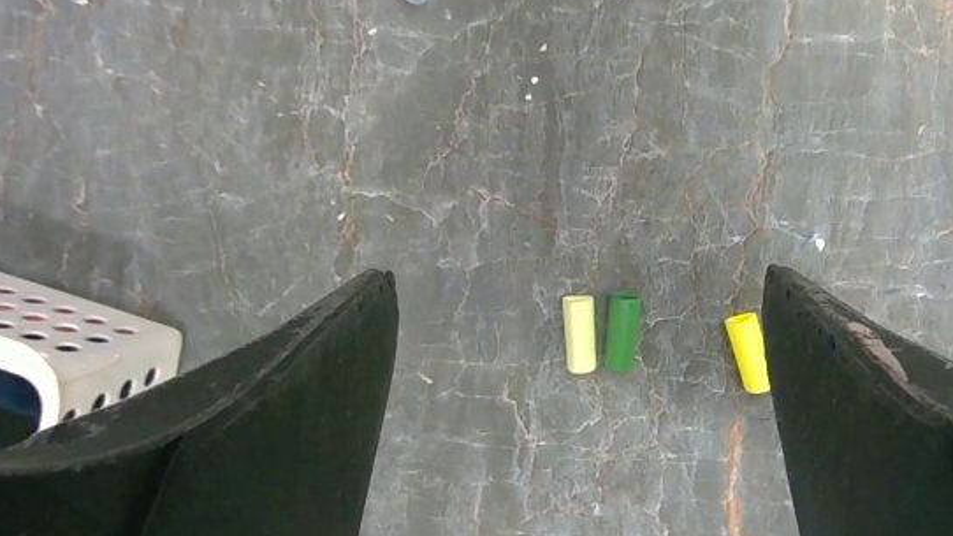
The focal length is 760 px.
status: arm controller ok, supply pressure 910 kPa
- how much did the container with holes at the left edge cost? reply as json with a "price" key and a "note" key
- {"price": null, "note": "can't tell the price from the photo"}
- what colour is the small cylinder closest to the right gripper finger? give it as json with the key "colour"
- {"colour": "yellow"}
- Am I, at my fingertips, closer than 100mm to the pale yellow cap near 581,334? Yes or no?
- No
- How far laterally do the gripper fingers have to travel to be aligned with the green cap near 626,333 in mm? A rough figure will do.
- 18mm to the right
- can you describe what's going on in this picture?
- two dark gripper fingers reach in over a worn, cracked-looking surface. a few small cylinders lie between them, and part of a container with holes shows at the left edge.
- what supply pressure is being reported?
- 910 kPa
